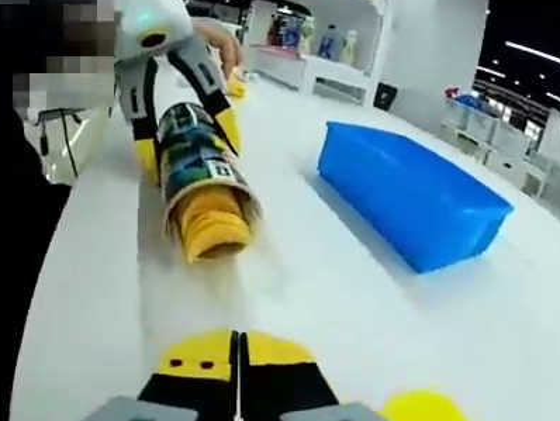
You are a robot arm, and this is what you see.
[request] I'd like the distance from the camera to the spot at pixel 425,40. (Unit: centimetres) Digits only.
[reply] 233.4
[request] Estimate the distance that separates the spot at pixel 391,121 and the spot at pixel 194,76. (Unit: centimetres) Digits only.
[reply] 104.2
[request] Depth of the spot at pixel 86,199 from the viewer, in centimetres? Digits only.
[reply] 23.0
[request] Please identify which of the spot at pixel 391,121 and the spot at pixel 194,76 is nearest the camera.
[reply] spot at pixel 194,76
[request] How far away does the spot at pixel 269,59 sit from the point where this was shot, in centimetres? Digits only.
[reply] 142.9
